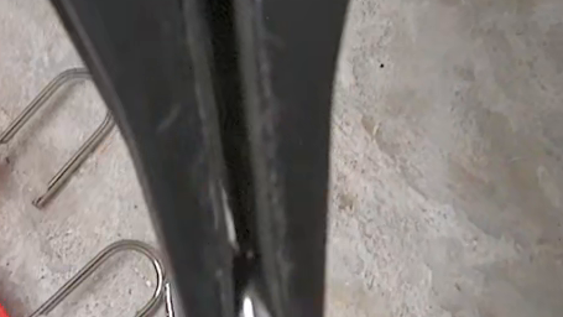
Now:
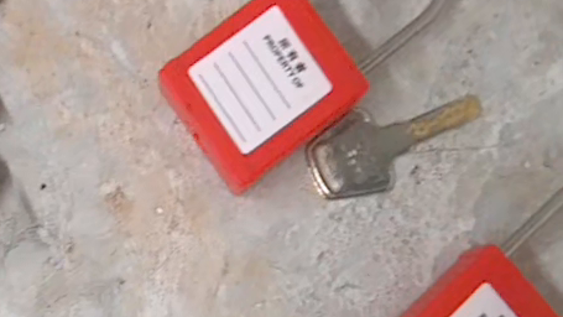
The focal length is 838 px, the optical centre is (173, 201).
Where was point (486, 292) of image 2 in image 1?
out of view
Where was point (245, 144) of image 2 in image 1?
out of view
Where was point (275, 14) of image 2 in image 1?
out of view
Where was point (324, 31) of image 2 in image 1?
out of view
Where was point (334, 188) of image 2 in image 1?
out of view
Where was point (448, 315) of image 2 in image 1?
out of view
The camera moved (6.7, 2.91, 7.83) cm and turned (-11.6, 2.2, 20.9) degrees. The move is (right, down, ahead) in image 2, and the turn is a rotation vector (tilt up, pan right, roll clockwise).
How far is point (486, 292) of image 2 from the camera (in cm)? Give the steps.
Same point in image 1: out of view, so can't triangulate
Estimated depth ≈ 22.3 cm
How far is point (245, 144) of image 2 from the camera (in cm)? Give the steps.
Same point in image 1: out of view, so can't triangulate
Estimated depth ≈ 22.7 cm
